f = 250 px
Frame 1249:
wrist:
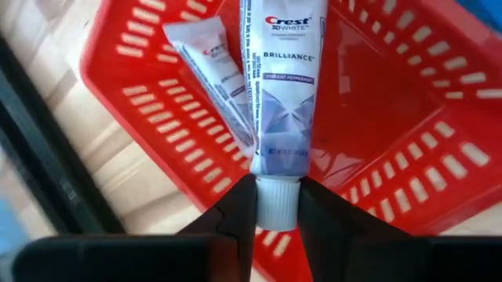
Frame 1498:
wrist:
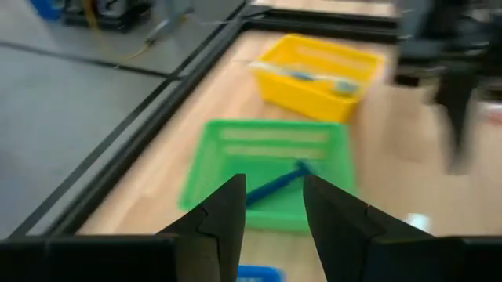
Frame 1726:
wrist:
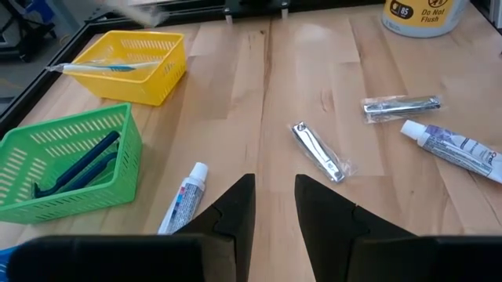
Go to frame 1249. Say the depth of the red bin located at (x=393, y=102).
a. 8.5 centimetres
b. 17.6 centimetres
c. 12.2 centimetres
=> c
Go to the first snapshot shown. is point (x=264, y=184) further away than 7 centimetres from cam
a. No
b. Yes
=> b
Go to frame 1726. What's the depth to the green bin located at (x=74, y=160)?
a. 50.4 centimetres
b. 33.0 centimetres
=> b
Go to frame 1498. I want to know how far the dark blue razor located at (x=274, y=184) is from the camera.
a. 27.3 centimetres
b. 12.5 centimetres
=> a
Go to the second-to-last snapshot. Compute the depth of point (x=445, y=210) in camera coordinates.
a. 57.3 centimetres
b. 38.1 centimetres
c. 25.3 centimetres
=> c
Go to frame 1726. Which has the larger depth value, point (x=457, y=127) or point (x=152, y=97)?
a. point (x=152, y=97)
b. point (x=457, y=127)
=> a
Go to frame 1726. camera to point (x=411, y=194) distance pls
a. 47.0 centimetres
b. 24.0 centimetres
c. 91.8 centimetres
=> b
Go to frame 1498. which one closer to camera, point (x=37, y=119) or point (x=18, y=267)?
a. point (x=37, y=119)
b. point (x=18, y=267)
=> b
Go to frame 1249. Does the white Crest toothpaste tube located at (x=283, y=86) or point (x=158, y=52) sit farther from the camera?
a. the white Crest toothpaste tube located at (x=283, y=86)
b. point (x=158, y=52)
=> b
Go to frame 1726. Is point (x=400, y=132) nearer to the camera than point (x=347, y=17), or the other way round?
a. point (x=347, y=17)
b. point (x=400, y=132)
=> b
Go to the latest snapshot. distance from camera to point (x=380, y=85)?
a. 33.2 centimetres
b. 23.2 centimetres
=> a
